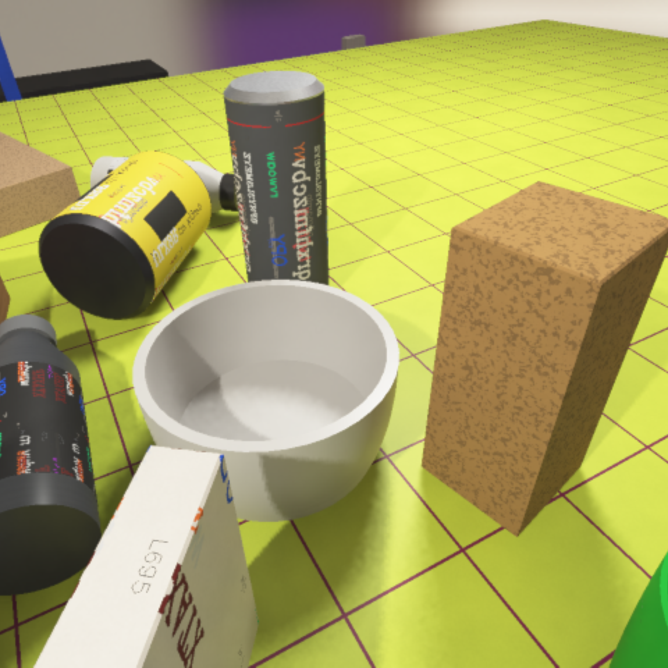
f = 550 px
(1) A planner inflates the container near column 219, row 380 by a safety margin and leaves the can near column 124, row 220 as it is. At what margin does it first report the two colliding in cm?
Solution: 6.4 cm
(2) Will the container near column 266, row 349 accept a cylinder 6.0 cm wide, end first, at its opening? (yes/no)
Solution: yes
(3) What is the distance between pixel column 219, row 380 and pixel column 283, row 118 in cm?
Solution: 13.7 cm
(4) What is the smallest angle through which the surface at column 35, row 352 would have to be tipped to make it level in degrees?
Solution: 28 degrees
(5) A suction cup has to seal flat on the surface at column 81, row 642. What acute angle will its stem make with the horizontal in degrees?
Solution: 90 degrees
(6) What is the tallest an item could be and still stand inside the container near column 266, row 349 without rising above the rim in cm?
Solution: 4.6 cm
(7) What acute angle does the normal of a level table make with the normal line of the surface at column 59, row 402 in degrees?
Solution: 48 degrees
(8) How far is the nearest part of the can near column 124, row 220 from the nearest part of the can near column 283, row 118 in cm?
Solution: 4.4 cm
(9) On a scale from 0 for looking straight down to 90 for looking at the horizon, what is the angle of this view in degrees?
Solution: 52 degrees
